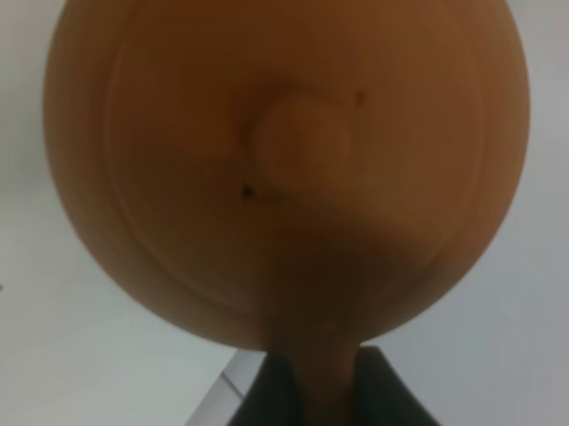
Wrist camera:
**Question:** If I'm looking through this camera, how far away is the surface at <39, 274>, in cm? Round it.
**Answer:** 22 centimetres

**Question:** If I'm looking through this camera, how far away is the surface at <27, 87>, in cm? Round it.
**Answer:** 17 centimetres

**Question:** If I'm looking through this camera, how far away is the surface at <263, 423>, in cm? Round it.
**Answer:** 9 centimetres

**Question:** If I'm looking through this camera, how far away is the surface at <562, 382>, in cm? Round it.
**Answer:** 41 centimetres

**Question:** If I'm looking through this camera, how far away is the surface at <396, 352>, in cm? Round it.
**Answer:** 46 centimetres

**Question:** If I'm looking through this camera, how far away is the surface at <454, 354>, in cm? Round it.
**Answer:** 44 centimetres

